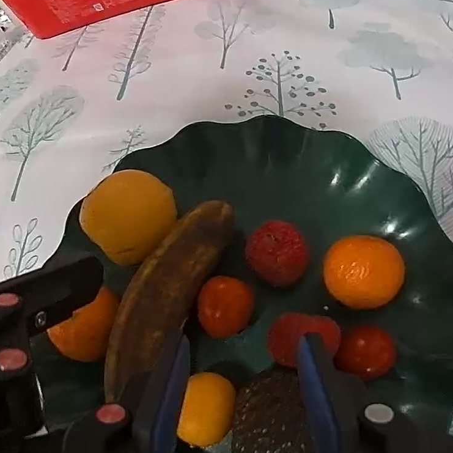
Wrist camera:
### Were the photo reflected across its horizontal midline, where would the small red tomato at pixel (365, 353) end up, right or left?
Right

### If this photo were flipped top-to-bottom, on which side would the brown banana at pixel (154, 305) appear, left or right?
Left

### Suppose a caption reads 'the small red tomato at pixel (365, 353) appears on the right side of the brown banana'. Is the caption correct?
Yes

